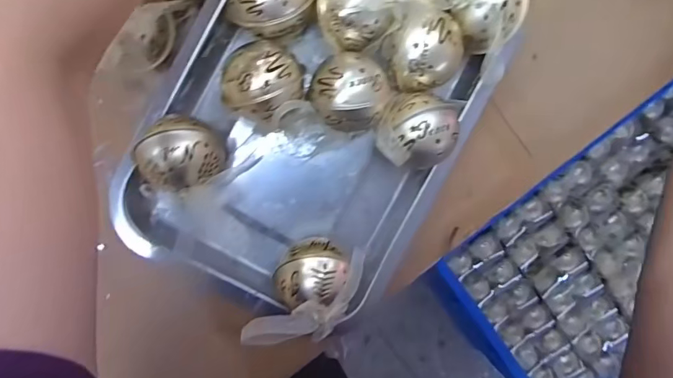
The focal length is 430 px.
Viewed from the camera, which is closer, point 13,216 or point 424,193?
point 13,216

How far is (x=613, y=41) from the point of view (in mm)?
382

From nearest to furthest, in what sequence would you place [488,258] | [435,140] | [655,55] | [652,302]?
[435,140] → [652,302] → [655,55] → [488,258]

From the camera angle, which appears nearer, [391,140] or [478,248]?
[391,140]

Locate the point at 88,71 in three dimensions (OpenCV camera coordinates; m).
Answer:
(-0.108, -0.051, 0.188)

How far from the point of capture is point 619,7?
0.382 m

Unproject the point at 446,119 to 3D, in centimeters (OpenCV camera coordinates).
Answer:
(7.4, -4.7, 29.2)

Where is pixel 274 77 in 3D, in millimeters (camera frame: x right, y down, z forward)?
(-38, -70, 269)

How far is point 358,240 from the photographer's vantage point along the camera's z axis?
33.7 cm

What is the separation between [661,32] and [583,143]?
0.124 m

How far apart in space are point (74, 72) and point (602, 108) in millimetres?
383

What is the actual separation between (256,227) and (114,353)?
0.147 metres

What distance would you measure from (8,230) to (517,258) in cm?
82.2

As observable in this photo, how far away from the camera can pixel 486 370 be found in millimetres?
1262

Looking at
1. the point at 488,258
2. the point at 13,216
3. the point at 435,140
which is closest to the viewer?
the point at 13,216

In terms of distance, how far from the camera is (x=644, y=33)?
372 mm

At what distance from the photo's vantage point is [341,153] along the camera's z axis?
1.085 feet

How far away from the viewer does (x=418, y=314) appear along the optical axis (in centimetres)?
120.1

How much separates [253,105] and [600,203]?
2.591 ft

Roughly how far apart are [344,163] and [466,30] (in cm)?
12.8

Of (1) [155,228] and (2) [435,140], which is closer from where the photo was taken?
(2) [435,140]

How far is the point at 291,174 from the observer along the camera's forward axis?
0.330m

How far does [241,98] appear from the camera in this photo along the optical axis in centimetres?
27.7
